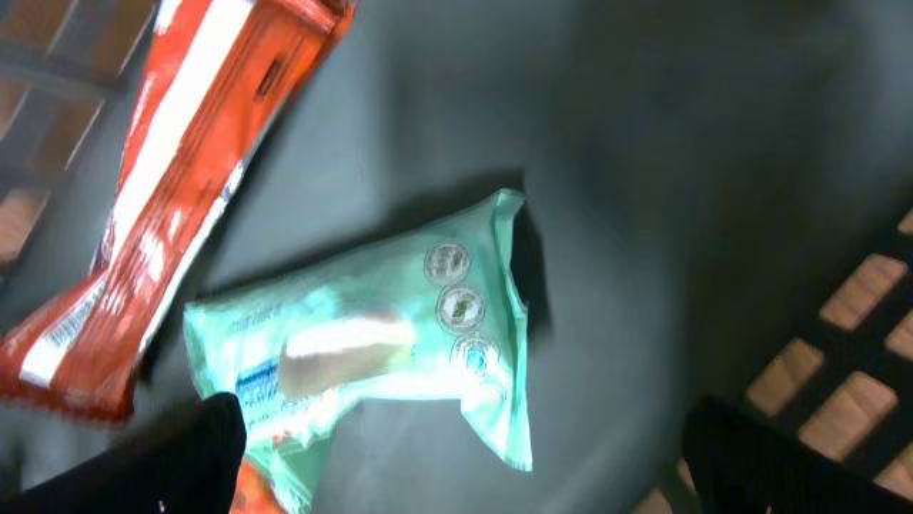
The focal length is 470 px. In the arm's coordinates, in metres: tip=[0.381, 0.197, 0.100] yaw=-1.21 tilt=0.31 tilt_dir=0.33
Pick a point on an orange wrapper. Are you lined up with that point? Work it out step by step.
Orange wrapper: pixel (238, 49)
Going straight down, the gripper lands at: (456, 354)
Gap right in the picture ≈ -0.065 m
Gap up in the picture ≈ 0.089 m
Picture right, in the arm's axes = (cos(yaw), sin(yaw)) = (cos(-1.21), sin(-1.21)) = (0.353, -0.936)
Picture up, in the arm's axes = (-sin(yaw), cos(yaw)) = (0.936, 0.353)
Move = gap right × picture right + gap up × picture up = -0.065 × (0.353, -0.936) + 0.089 × (0.936, 0.353) = (0.060, 0.092) m
Goal = tip + move = (0.381, 0.197) + (0.060, 0.092) = (0.441, 0.289) m
Length of the move = √(0.060² + 0.092²) = 0.110 m
Lined up (within 0.02 m)? 0.110 ≥ 0.02, so no
